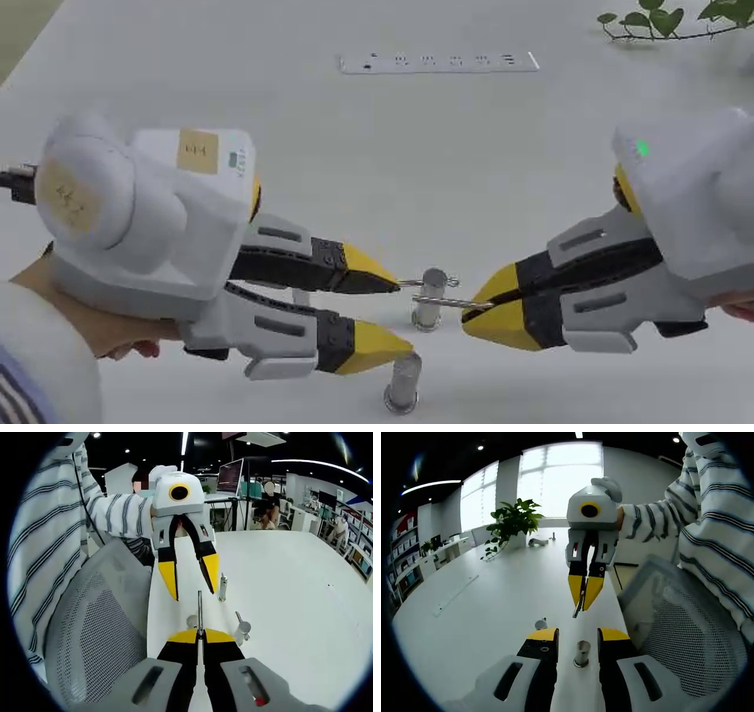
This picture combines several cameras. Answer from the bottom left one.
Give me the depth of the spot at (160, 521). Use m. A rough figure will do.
0.17 m.
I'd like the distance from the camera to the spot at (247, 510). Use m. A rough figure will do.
1.61 m.
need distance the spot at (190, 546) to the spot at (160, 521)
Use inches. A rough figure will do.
13 in.
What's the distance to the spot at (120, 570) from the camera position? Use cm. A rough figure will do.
27 cm.
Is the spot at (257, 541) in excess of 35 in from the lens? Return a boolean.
False
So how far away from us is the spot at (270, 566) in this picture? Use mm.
351 mm.
